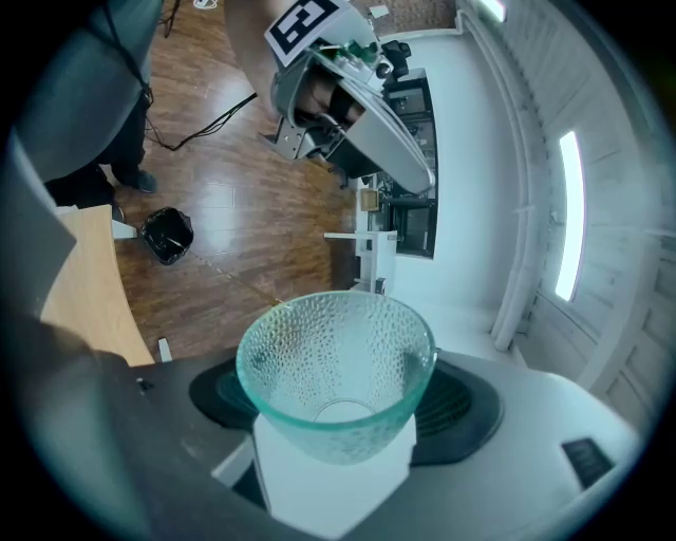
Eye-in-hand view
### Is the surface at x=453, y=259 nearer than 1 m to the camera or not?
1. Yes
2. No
2

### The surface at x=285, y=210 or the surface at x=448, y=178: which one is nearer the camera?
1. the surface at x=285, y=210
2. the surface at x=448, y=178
1

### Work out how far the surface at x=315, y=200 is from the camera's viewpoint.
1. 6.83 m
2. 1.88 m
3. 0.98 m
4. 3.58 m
2

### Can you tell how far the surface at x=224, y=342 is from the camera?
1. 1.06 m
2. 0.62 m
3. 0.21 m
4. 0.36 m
1

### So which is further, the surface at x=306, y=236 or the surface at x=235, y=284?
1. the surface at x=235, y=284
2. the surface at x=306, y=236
2

